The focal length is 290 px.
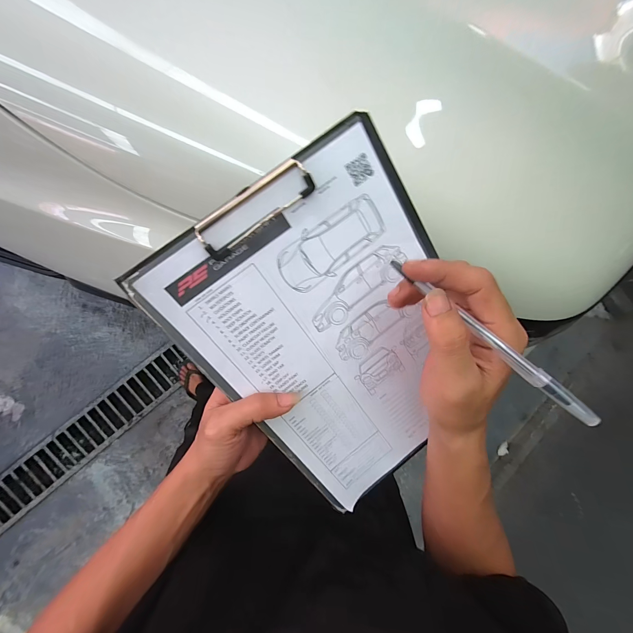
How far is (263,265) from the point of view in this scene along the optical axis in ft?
0.771

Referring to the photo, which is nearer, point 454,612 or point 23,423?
point 454,612

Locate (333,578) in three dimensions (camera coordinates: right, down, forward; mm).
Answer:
(14, 218, 241)

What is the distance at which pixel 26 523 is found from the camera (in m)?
1.215

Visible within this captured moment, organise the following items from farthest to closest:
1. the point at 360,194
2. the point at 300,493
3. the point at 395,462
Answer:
1. the point at 300,493
2. the point at 395,462
3. the point at 360,194

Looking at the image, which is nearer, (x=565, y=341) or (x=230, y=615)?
(x=230, y=615)

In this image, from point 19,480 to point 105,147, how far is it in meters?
1.596

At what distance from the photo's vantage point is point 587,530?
112.0cm

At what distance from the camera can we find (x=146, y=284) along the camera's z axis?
209mm

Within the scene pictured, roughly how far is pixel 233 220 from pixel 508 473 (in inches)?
71.24

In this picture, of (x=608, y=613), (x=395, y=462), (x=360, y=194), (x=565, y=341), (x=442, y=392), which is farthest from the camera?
(x=565, y=341)

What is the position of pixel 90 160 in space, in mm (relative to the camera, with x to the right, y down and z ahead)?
(-245, -169, 313)

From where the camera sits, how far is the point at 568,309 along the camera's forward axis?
0.494 meters

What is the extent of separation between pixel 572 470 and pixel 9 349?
8.252 feet

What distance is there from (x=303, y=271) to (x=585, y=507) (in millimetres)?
1636

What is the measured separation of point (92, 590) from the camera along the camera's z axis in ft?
0.816

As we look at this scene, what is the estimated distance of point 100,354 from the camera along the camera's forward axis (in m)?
1.287

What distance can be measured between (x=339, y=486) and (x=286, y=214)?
270 mm

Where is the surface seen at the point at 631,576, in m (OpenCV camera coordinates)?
(1.023, 0.845, 0.937)

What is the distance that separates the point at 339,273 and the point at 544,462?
1.749 m

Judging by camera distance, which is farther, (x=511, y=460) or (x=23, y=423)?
(x=511, y=460)

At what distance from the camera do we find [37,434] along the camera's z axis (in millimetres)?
1234

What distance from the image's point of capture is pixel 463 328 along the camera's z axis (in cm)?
18.0
